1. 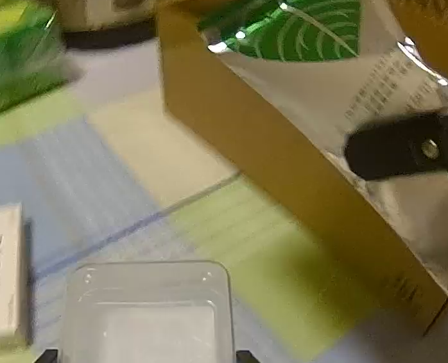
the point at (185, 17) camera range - 38.9 cm
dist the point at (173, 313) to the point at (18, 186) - 32.4 cm
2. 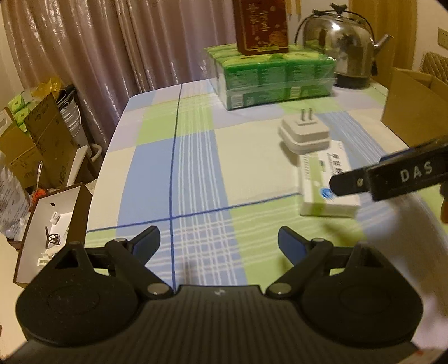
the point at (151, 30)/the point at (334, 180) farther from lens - the point at (151, 30)
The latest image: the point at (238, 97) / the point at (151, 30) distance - 109.4 cm
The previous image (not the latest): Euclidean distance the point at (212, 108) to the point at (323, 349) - 22.4 cm
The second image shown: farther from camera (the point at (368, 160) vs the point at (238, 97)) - the point at (238, 97)
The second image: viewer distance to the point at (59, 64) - 93.5 cm
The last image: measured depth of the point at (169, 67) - 120.1 cm
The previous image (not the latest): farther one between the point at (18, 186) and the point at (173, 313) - the point at (18, 186)
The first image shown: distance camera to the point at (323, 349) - 30.6 cm
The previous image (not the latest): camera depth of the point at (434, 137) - 12.7 cm
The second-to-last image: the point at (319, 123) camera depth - 17.3 cm
